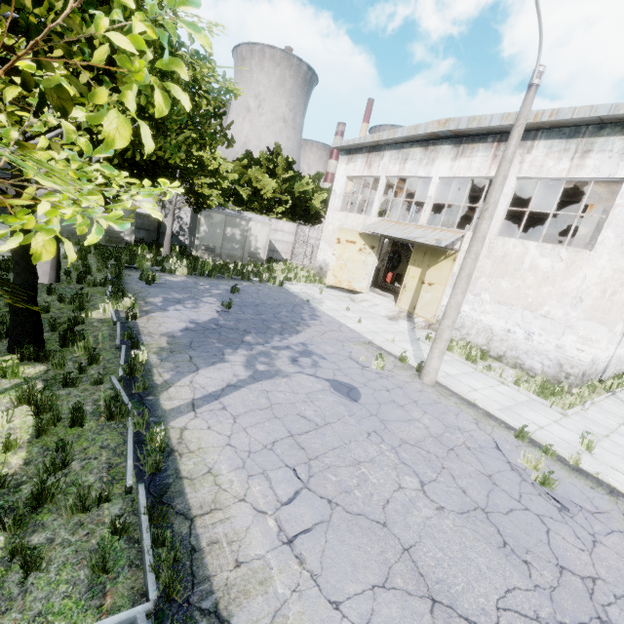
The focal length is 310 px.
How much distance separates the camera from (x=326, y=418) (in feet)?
22.7

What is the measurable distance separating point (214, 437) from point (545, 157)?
16272 millimetres

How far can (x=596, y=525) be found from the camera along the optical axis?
5.67 m

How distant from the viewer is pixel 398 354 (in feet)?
38.9

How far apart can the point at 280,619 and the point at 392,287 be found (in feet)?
85.0

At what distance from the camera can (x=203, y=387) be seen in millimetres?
6992

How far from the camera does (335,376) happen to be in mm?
9016

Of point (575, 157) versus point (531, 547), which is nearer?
point (531, 547)

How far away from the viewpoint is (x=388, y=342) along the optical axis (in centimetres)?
1324

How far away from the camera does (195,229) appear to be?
21109 mm

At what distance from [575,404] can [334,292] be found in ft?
44.2

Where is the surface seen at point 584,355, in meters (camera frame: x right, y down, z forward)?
(10.33, 1.64, 11.83)

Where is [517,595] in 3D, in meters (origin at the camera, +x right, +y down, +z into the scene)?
(2.70, 3.72, 4.10)

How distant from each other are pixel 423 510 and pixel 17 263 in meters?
8.80

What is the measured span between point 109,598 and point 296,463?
2.92 metres

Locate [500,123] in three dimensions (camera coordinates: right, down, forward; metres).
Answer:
(8.44, -8.44, 13.96)

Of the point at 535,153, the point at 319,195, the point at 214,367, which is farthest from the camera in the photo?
the point at 319,195

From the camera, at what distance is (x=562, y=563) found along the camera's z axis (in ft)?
15.5

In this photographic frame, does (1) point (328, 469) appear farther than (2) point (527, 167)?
No

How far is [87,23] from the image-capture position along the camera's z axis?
10.4 feet

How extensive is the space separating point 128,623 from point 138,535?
0.92 m

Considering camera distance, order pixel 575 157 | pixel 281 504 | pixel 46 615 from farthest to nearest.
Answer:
pixel 575 157
pixel 281 504
pixel 46 615
